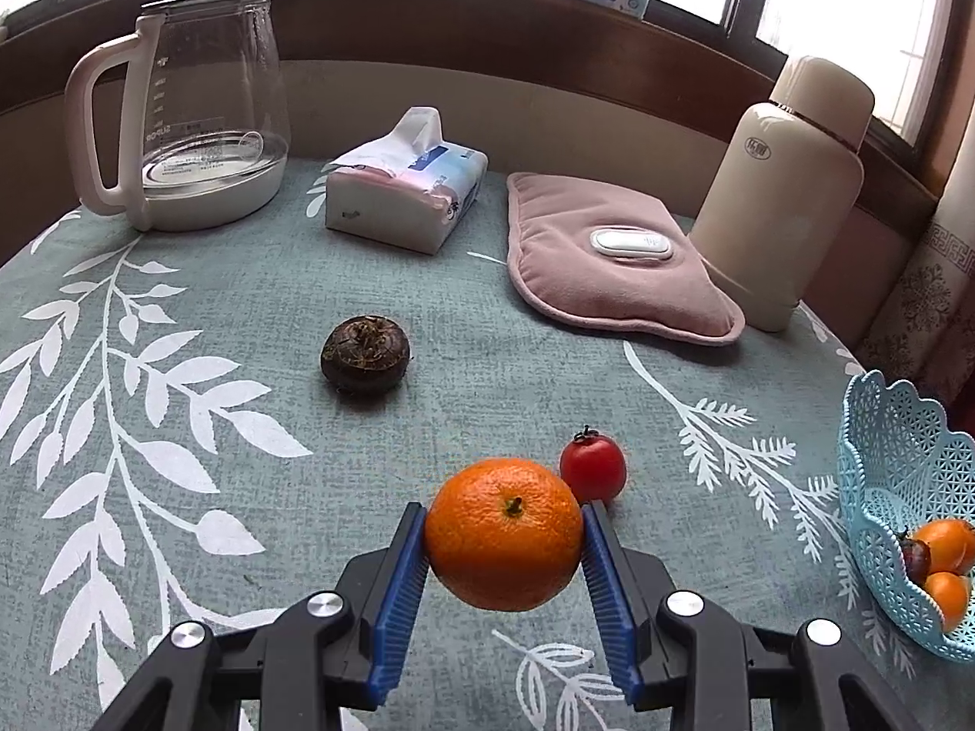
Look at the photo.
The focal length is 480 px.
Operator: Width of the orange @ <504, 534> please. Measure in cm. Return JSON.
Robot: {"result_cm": 3.8}
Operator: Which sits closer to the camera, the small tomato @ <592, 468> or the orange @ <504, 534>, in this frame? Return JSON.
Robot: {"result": "orange"}
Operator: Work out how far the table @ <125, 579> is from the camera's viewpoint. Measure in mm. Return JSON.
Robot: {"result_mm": 121}
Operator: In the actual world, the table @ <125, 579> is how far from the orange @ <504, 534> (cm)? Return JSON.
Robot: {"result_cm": 14.3}
